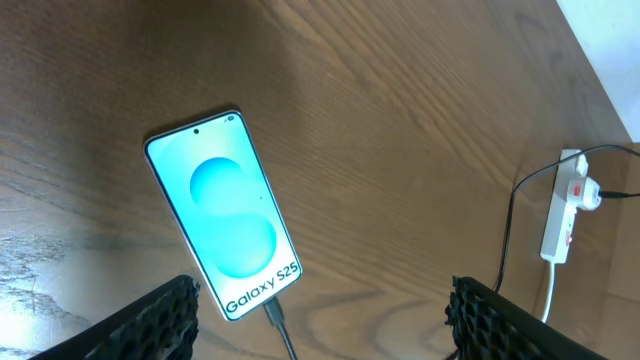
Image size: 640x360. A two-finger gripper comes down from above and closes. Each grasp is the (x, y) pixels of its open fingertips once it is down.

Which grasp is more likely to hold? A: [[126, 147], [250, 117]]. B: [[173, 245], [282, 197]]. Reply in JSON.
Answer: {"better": "B", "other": "slips"}

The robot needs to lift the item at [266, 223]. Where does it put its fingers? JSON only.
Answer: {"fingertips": [[172, 248], [281, 192]]}

